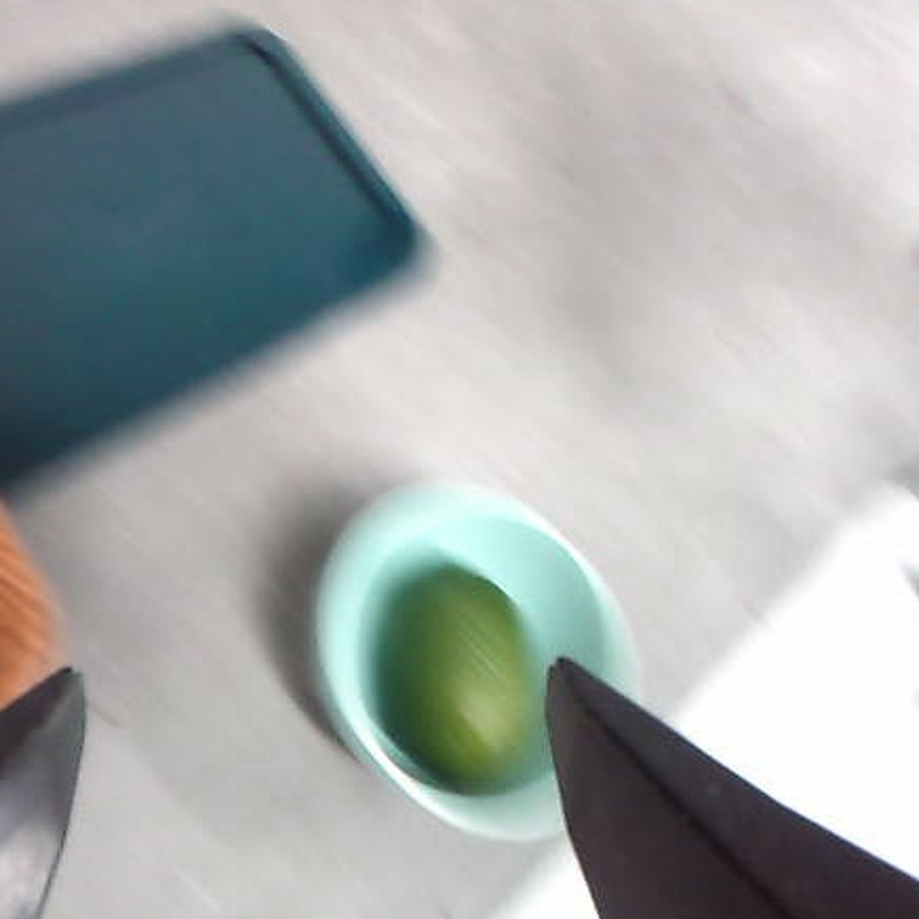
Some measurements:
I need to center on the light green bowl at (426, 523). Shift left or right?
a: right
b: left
a: right

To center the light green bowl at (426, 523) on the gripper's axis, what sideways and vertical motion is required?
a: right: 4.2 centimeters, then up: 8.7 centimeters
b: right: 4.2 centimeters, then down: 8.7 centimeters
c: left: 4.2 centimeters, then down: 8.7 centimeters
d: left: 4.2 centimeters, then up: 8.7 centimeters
b: right: 4.2 centimeters, then down: 8.7 centimeters

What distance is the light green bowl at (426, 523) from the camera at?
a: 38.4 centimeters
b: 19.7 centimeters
a: 38.4 centimeters

